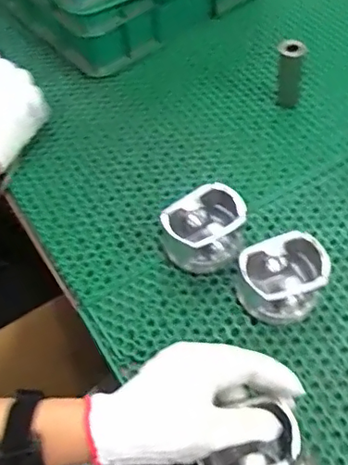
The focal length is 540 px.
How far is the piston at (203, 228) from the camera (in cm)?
52.5
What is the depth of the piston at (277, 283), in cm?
48.6
